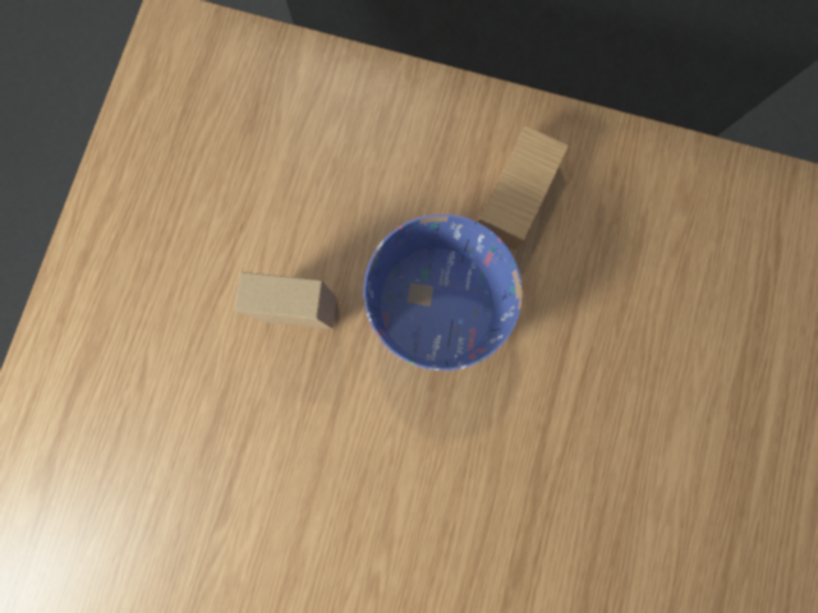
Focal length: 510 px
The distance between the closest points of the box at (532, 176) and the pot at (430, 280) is 0.020 meters.
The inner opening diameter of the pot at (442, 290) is 0.117 meters.
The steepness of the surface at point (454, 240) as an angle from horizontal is 80°.
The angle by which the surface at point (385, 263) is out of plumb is 8°.
